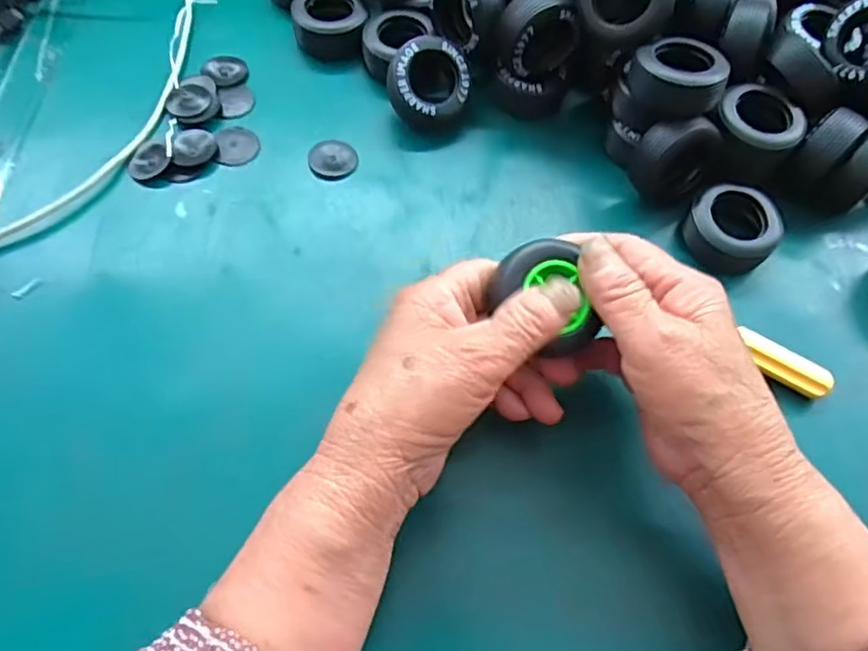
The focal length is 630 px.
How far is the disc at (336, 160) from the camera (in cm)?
37.3
